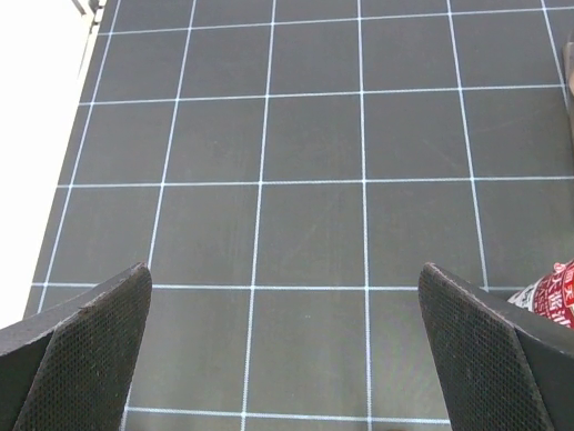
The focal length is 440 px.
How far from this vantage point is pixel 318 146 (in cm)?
45.2

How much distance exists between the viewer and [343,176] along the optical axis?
435mm

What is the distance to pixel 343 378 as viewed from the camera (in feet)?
1.180

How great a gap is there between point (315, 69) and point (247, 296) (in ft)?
0.870

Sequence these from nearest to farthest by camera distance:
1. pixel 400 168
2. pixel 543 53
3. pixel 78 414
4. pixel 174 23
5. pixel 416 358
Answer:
pixel 78 414 < pixel 416 358 < pixel 400 168 < pixel 543 53 < pixel 174 23

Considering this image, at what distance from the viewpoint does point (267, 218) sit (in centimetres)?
42.7

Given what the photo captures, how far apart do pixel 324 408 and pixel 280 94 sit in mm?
322

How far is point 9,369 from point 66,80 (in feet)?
1.840

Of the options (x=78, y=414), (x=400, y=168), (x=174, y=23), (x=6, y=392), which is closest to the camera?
(x=6, y=392)

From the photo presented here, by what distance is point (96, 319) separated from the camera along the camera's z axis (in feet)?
0.354

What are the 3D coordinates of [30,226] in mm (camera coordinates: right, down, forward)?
(-268, 11, 456)

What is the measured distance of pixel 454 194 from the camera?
1.356ft

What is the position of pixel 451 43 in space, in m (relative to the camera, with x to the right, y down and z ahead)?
(0.184, -0.192, 0.485)

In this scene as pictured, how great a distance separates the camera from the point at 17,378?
77 mm

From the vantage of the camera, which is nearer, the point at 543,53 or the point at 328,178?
the point at 328,178

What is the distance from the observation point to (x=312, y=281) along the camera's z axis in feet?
1.298

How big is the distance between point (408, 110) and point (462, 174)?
0.091m

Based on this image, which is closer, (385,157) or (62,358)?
(62,358)

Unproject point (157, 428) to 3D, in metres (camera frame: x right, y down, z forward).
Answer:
(-0.109, 0.178, 0.361)

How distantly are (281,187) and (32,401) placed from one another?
36.5 cm

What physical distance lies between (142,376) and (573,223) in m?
0.410

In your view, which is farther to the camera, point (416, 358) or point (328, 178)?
point (328, 178)

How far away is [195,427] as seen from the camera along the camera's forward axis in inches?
14.09
